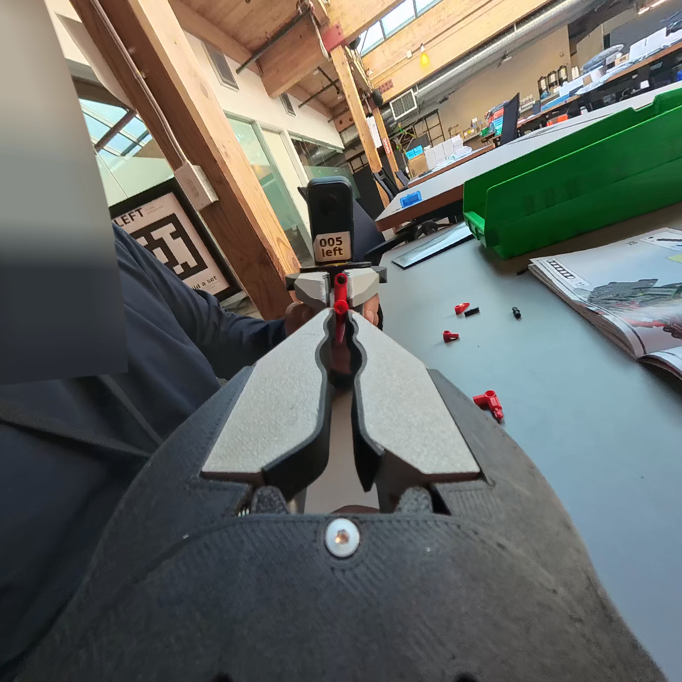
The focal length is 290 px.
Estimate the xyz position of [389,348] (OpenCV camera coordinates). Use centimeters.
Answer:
(1.8, 0.3, 10.5)

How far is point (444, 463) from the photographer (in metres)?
0.067

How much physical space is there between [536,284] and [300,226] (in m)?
4.913

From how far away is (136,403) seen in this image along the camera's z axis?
0.271m

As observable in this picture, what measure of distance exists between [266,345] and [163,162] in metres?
3.478

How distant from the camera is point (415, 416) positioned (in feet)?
0.257

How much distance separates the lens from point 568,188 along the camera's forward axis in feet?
1.134

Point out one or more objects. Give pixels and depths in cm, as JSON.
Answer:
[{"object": "grey tabletop", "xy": [535, 369], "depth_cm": 21.6}]

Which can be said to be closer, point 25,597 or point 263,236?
point 25,597

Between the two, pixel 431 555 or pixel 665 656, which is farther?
pixel 665 656

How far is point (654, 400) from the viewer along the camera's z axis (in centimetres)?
16.1

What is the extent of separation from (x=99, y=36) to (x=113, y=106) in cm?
289.6

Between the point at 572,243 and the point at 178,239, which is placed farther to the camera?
the point at 178,239

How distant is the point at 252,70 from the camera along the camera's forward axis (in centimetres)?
440.8

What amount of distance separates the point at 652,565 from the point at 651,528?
0.015 meters

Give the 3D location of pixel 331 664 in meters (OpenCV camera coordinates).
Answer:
(-0.001, 0.042, 0.037)

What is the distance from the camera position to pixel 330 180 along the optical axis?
26.9cm

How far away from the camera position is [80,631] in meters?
0.042
